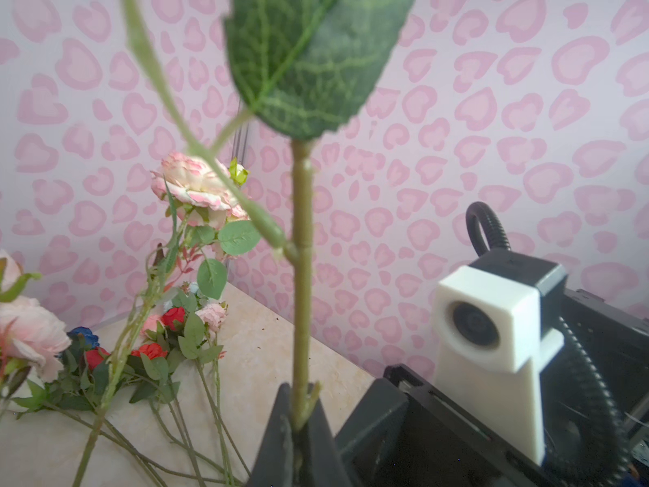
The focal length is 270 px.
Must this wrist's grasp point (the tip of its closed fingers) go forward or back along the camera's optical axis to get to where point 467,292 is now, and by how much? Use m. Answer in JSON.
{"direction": "forward", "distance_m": 0.023}

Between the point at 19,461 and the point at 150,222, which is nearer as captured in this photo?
the point at 19,461

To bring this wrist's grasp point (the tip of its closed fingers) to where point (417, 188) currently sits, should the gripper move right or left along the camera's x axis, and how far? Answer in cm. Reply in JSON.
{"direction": "right", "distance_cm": 22.6}

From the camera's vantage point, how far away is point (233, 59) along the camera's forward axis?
5.3cm

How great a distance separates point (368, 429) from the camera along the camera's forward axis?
0.134 meters

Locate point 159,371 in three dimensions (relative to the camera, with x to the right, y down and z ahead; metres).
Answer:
(-0.324, 0.235, 0.501)

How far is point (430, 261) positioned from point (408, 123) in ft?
1.016

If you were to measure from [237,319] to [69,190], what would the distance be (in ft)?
1.559

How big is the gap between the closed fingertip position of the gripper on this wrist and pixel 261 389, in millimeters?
568

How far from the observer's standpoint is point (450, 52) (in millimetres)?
594

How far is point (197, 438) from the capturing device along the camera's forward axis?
45.7 centimetres

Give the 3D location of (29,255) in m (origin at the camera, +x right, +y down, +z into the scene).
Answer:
(-0.547, 0.020, 0.448)

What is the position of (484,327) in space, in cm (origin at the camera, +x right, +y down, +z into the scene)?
(6.3, 3.1, 11.6)

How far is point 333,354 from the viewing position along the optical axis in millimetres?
758

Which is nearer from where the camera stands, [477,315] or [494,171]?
[477,315]

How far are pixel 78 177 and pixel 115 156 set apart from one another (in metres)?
0.079

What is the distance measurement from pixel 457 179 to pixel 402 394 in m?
0.584

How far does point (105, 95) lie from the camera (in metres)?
0.479

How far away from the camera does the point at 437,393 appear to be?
161 millimetres

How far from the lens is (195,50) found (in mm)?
606

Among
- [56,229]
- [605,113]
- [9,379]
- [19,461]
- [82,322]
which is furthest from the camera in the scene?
[82,322]

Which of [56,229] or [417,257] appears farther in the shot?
[417,257]

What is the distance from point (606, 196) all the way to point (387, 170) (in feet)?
1.276

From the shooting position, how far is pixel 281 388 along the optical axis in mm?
89

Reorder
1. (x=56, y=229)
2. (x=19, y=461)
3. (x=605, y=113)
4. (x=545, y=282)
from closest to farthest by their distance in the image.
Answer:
(x=545, y=282) < (x=19, y=461) < (x=56, y=229) < (x=605, y=113)

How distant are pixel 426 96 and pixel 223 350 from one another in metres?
0.719

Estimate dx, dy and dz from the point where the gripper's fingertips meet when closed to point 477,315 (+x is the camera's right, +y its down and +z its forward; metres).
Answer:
(0.072, -0.024, 0.023)
